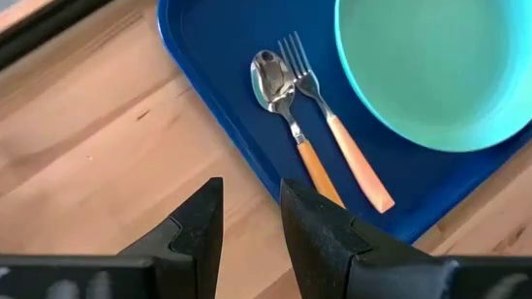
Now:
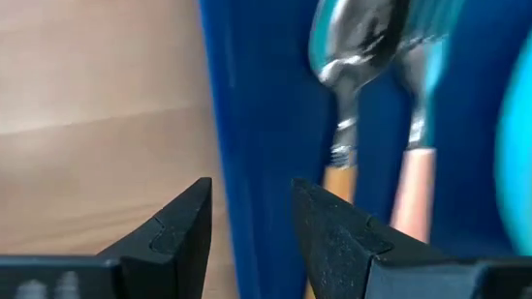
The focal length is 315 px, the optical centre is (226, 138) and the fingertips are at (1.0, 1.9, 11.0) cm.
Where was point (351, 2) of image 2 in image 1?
[263, 80]
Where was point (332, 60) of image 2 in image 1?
[270, 102]
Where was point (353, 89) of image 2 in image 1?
[287, 108]
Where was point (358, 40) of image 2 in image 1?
[274, 91]
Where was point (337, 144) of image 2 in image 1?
[295, 134]
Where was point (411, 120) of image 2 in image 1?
[320, 107]
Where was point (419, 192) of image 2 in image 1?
[344, 135]
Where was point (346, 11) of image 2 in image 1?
[263, 83]
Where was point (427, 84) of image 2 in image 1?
[316, 90]
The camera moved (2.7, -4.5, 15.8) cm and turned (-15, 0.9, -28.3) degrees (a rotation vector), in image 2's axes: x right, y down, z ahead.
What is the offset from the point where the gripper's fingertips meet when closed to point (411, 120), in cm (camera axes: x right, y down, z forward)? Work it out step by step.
Same point in image 1: (320, 107)
Lens distortion: small
Corrected for the turn = (320, 107) rotated by (15, -0.9, 28.3) degrees = (343, 74)
Shift in x = 343 - 411 = -68 px
Pixels from centre = 343 - 226 = 117 px
Depth = (focal length · move right - pixels from centre · move ahead) / shift = (315 · 2.7 - 117 · 15.8) / (-68) = (850.5 - 1848.6) / (-68) = -998.1 / (-68) = 14.7 cm
Right of the camera = (x - centre x) · depth / focal length = (411 - 226) · 14.7 / 315 = 8.6 cm
Down from the camera = (y - centre y) · depth / focal length = (120 - 138) · 14.7 / 315 = -0.8 cm
From the fingertips = (right, down, depth) - fingertips = (8.6, -0.8, 14.7) - (1.0, 1.9, 11.0) = (7.6, -2.7, 3.7) cm
Between the fingers? no
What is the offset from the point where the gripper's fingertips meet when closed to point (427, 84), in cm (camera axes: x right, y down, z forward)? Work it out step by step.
Same point in image 1: (316, 90)
Lens distortion: small
Corrected for the turn = (316, 90) rotated by (15, -0.9, 28.3) degrees = (349, 56)
Shift in x = 349 - 427 = -78 px
Pixels from centre = 349 - 226 = 123 px
Depth = (focal length · move right - pixels from centre · move ahead) / shift = (315 · 2.7 - 123 · 15.8) / (-78) = (850.5 - 1943.4) / (-78) = -1092.9 / (-78) = 14.0 cm
Right of the camera = (x - centre x) · depth / focal length = (427 - 226) · 14.0 / 315 = 8.9 cm
Down from the camera = (y - centre y) · depth / focal length = (84 - 138) · 14.0 / 315 = -2.4 cm
From the fingertips = (right, down, depth) - fingertips = (8.9, -2.4, 14.0) - (1.0, 1.9, 11.0) = (7.9, -4.3, 3.0) cm
Between the fingers? no
